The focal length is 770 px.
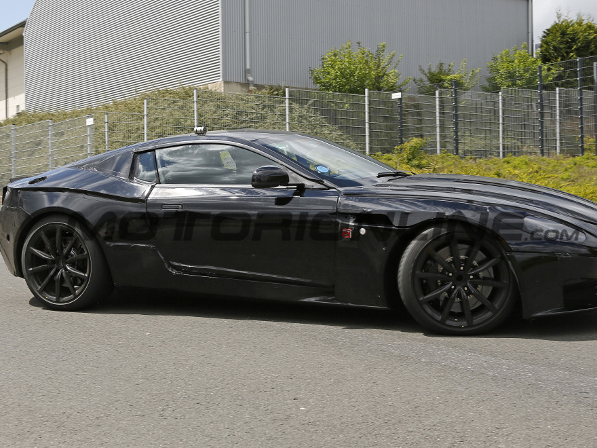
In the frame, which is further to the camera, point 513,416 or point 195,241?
point 195,241

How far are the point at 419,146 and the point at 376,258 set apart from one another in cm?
1098

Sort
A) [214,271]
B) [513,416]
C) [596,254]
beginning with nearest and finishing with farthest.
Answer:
[513,416] → [596,254] → [214,271]

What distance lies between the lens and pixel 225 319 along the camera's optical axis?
18.2 ft

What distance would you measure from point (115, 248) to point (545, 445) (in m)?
3.69

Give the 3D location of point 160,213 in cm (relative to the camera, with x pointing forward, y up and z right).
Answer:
(563, 8, -101)

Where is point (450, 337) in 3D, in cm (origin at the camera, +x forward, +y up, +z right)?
(478, -71, 95)

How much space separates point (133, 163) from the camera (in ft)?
19.7

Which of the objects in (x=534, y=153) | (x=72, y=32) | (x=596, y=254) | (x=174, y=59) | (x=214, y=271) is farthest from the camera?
(x=72, y=32)

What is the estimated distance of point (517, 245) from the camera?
455 cm

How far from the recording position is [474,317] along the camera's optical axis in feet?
15.5

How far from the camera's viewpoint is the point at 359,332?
4.99 meters

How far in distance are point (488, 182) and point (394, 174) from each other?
78 centimetres

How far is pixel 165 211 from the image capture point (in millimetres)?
5620

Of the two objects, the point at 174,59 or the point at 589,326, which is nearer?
the point at 589,326

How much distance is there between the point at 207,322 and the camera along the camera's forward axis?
5.46 m

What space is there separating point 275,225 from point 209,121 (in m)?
15.4

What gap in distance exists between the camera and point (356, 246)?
4949mm

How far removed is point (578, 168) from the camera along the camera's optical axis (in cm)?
1355

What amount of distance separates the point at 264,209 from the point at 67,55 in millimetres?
35234

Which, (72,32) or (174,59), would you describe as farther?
(72,32)

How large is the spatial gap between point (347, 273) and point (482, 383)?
4.54ft

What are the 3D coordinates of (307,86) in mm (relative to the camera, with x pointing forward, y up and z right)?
(29653, 5302, 354)
